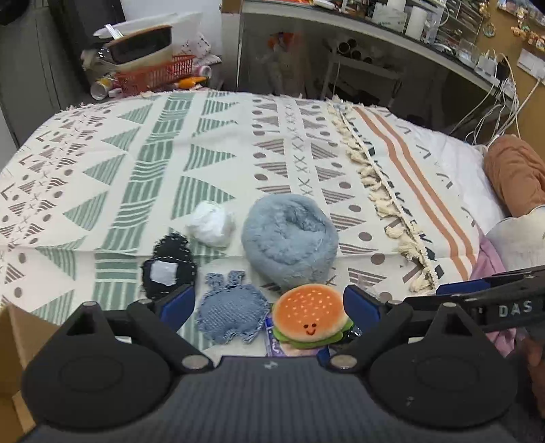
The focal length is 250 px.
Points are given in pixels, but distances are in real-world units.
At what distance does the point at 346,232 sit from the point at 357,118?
31.1cm

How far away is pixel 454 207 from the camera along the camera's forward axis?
32.2 cm

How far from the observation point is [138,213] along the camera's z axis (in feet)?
0.901

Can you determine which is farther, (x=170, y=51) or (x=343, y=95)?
(x=343, y=95)

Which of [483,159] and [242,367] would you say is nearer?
[242,367]

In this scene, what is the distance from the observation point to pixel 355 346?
66mm

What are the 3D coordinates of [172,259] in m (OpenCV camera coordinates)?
(-0.088, 0.029, 0.218)

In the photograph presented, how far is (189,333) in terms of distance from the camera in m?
0.202

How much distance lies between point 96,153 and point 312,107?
419mm

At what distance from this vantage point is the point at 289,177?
0.341 metres

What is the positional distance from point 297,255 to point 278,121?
1.026ft

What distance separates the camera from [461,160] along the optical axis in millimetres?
495

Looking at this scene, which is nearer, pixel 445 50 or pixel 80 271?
pixel 80 271

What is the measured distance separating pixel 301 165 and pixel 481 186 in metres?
0.466

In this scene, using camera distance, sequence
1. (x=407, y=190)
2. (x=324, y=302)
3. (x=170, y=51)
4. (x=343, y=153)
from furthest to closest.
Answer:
(x=170, y=51)
(x=343, y=153)
(x=407, y=190)
(x=324, y=302)

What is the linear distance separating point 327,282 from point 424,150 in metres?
0.360

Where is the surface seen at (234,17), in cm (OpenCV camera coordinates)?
(-7.2, -42.4, 37.8)

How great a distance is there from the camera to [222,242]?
0.245m

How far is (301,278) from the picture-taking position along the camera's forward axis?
0.199 meters

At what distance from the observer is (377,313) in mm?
98

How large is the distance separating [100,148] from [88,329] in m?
0.395

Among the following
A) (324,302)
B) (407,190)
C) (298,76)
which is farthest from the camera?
(298,76)

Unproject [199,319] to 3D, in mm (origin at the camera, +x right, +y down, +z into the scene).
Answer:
(-61, 80, 205)
